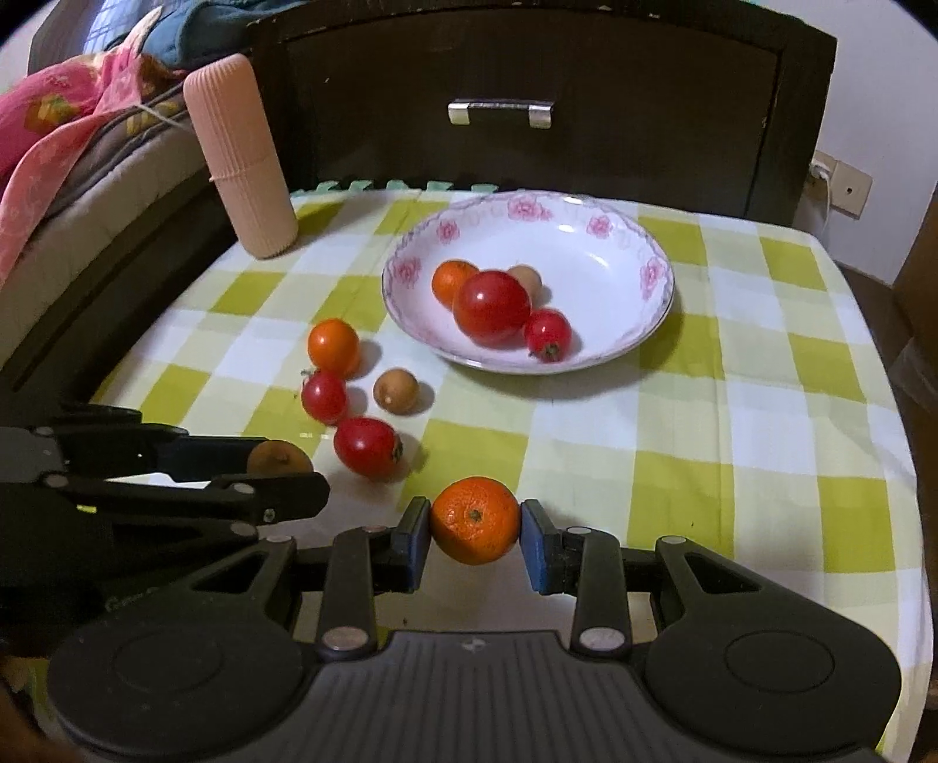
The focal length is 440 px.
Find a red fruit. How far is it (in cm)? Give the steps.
Position in the image: (490, 306)
Edges: (468, 335), (514, 278)
Apparent span = sqrt((514 - 468)^2 + (335 - 278)^2) = 73 px
Physical span: about 4.0 cm
Distance = focal length * physical span / apparent span = 440 * 4.0 / 73 = 24.1 cm
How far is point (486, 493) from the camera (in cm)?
13.6
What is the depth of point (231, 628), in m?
0.053
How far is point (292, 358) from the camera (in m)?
0.272
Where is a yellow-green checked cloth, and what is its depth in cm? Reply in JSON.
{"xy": [747, 433], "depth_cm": 20.7}
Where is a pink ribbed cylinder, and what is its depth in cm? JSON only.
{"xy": [223, 96], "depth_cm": 21.7}
